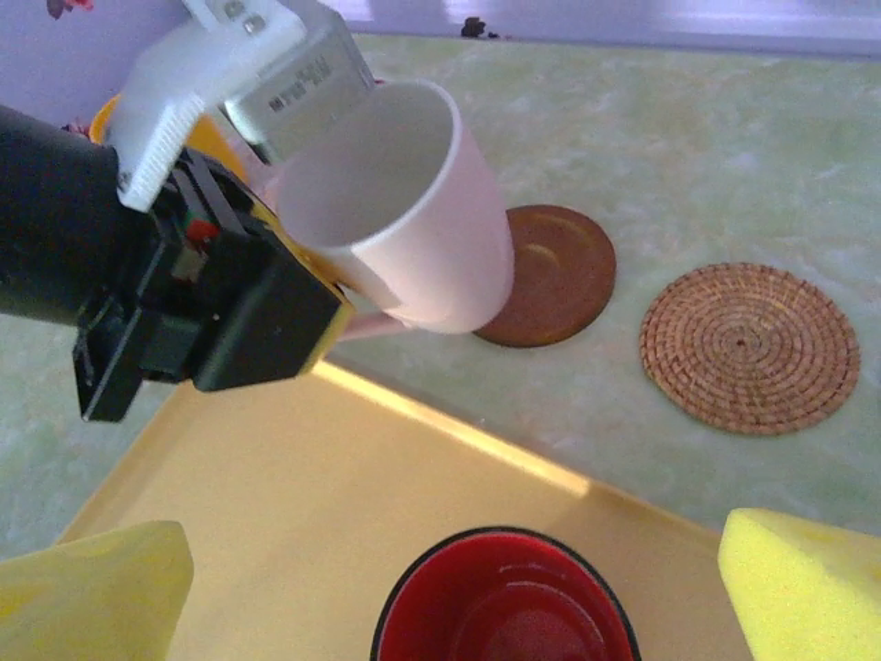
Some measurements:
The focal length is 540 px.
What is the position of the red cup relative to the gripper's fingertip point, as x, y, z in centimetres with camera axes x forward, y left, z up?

[15.6, -2.3, -8.5]

